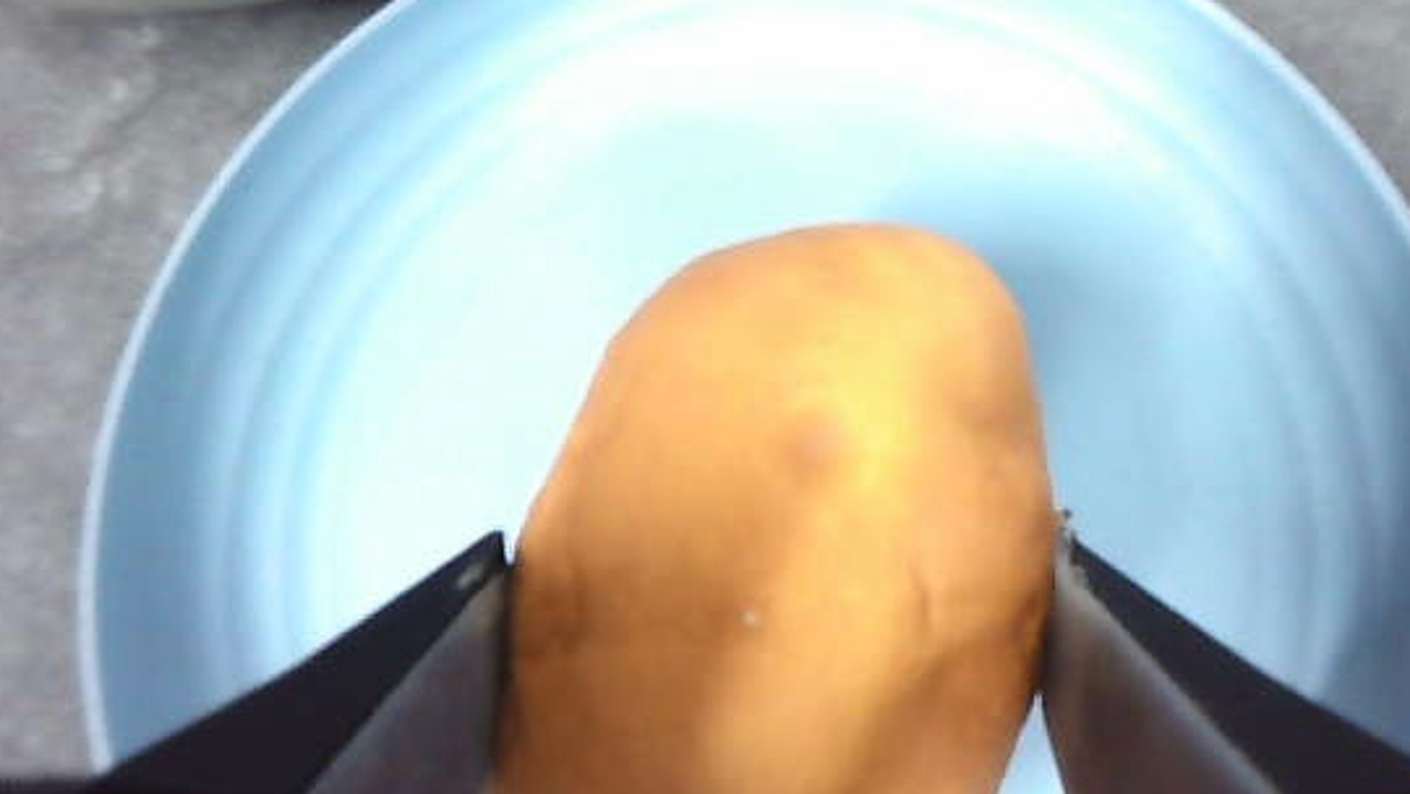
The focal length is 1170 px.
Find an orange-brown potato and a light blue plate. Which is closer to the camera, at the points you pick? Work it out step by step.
Orange-brown potato: at (782, 602), depth: about 10.0 cm
Light blue plate: at (664, 77), depth: about 20.4 cm
Compare the depths: 10.0 < 20.4
Closer: orange-brown potato
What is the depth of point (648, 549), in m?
0.106
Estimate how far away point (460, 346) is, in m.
0.200
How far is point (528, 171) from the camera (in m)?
0.204
